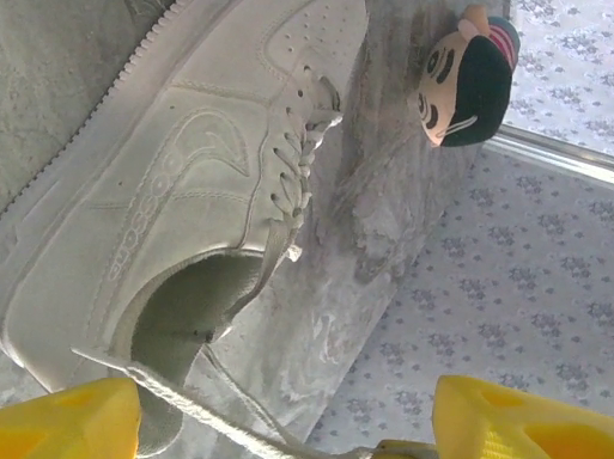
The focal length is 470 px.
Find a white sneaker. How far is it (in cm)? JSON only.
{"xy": [162, 219], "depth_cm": 19.1}
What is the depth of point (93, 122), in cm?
22.4
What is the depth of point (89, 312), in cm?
18.1
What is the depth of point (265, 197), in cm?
21.1
